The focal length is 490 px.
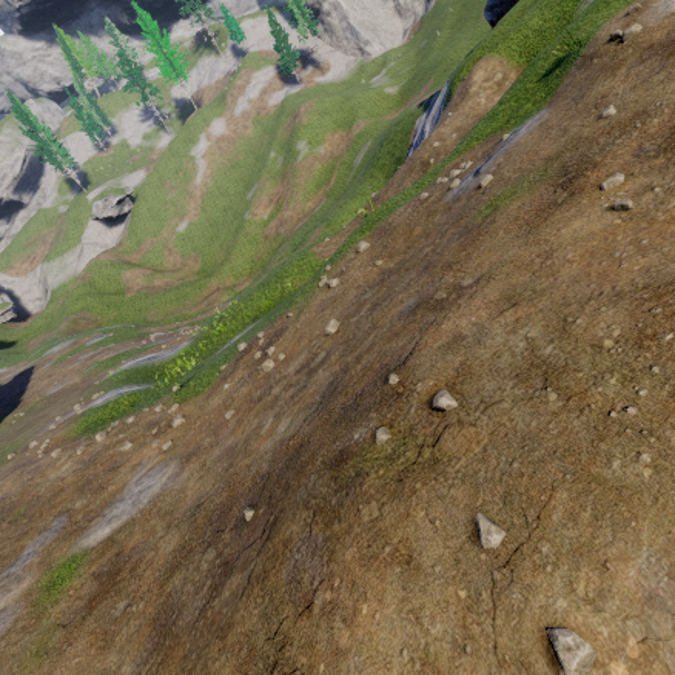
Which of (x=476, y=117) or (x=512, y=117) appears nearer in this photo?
(x=512, y=117)

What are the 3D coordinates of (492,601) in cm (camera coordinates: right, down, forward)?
(99, 168, 307)

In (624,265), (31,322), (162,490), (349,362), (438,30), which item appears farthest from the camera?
(31,322)

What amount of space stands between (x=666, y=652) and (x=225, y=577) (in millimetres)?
4365

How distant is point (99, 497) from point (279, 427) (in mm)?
5475

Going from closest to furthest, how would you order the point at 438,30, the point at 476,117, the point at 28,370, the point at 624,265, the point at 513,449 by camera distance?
the point at 513,449, the point at 624,265, the point at 476,117, the point at 28,370, the point at 438,30

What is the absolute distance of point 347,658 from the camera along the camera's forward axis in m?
3.58

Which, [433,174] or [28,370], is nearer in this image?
[433,174]

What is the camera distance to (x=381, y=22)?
7437cm

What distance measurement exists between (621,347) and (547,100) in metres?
8.20

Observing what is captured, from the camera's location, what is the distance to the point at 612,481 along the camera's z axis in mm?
3068

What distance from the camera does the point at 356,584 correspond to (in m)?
3.77

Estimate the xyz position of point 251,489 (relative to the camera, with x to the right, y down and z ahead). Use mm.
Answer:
(-1111, 2022, 6710)

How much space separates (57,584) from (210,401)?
4.36 metres

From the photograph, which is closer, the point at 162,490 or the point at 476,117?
the point at 162,490

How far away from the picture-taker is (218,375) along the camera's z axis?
1276 cm

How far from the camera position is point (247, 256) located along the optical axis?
193 feet

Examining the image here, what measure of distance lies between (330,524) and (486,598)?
1.64 metres

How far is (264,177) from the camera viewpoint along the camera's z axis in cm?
6552

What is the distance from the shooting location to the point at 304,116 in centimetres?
6458

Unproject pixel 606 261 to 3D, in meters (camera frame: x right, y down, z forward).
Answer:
(2.66, -0.75, 4.65)

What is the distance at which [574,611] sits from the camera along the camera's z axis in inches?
111

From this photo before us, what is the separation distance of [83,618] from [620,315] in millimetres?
8233
